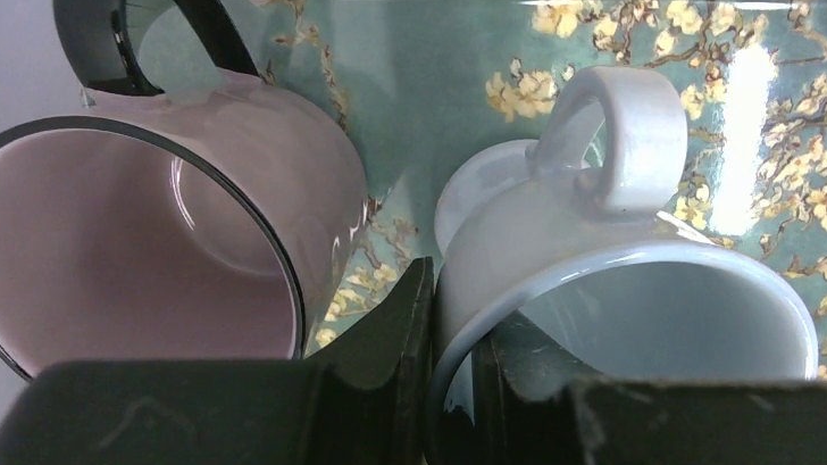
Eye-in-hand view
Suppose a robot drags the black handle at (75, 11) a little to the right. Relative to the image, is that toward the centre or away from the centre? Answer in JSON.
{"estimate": "toward the centre"}
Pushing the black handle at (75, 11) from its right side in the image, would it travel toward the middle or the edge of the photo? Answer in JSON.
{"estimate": "the edge"}
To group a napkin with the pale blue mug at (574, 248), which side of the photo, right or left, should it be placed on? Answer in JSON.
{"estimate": "right"}
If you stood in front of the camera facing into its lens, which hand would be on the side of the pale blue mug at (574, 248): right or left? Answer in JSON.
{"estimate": "left"}
